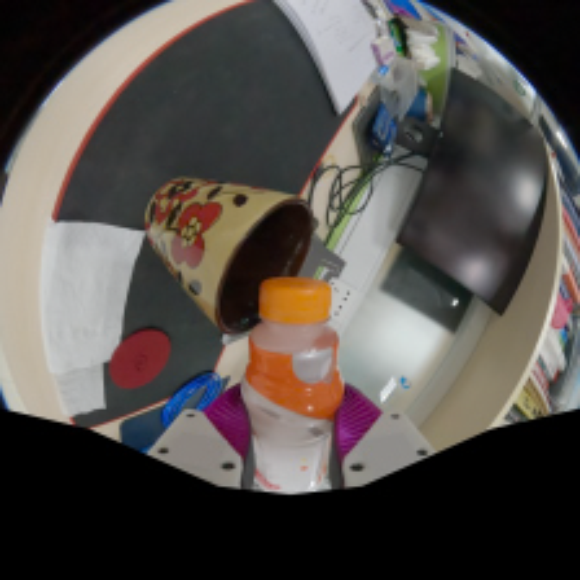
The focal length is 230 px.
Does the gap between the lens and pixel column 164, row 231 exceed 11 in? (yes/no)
no
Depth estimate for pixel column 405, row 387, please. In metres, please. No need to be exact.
approx. 0.47 m
